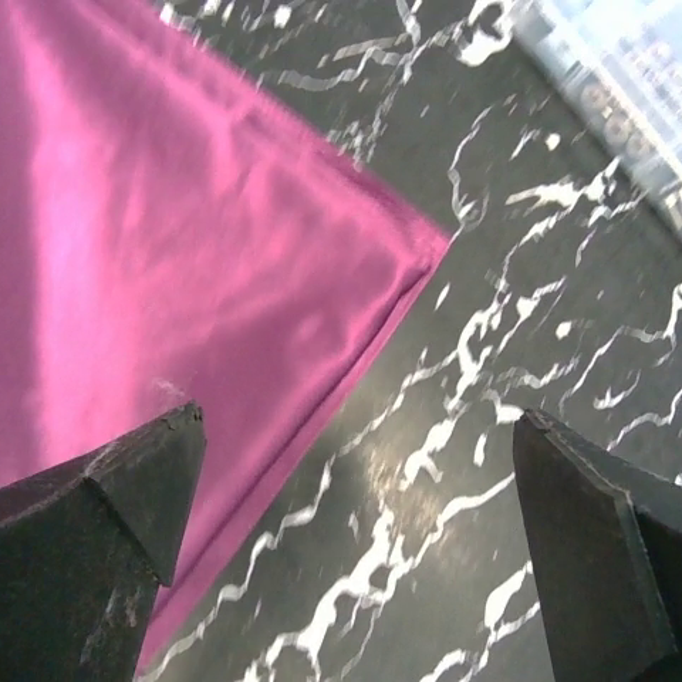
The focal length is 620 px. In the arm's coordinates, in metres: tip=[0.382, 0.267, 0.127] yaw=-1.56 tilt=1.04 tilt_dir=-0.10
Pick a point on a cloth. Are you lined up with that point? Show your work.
Cloth: at (90, 247)
Where the gripper would land, going straight down: (316, 430)
Gap right in the picture ≈ -0.090 m
Gap up in the picture ≈ 0.071 m
Picture right, in the arm's axes = (cos(yaw), sin(yaw)) = (cos(-1.56), sin(-1.56)) = (0.011, -1.000)
Picture up, in the arm's axes = (-sin(yaw), cos(yaw)) = (1.000, 0.011)
Move = gap right × picture right + gap up × picture up = -0.090 × (0.011, -1.000) + 0.071 × (1.000, 0.011) = (0.070, 0.091) m
New position = tip + move = (0.382, 0.267) + (0.070, 0.091) = (0.452, 0.358) m
Length of the move = √(0.070² + 0.091²) = 0.115 m
Lined up (within 0.02 m)? 0.115 ≥ 0.02, so no
